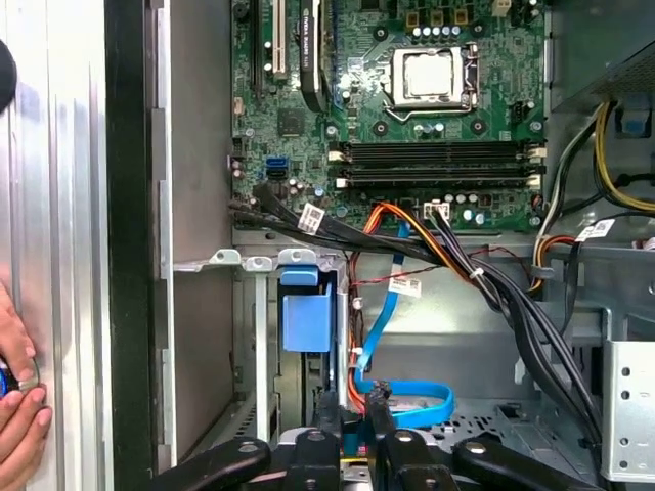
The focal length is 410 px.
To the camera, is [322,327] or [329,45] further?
[329,45]

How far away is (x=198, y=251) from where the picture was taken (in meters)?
0.264

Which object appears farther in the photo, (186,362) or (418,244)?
(418,244)

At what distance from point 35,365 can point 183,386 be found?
0.731ft

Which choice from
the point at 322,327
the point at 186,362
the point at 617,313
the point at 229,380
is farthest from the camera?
the point at 229,380

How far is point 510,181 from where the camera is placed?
11.83 inches

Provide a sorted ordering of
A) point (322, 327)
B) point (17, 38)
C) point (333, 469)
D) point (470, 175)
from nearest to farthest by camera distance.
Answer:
point (333, 469)
point (322, 327)
point (470, 175)
point (17, 38)

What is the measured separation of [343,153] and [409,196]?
0.060 meters

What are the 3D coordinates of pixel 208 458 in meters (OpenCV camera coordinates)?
(-0.029, 0.052, 0.100)

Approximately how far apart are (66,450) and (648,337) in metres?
0.459

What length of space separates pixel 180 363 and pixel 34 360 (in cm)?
22.5

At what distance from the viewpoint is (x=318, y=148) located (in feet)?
1.058

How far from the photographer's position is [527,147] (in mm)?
295

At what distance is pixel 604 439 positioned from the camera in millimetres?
175

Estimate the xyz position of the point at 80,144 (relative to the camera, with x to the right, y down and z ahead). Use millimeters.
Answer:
(-221, -96, 362)

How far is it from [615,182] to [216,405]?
13.62 inches

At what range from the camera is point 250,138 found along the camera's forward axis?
32.6 centimetres

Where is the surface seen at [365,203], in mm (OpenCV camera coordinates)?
(31, -38, 318)

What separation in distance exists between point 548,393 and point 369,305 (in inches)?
6.03

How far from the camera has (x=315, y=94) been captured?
260 millimetres

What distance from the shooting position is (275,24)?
0.311 metres

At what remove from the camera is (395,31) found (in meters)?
0.314

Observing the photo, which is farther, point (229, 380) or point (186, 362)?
point (229, 380)
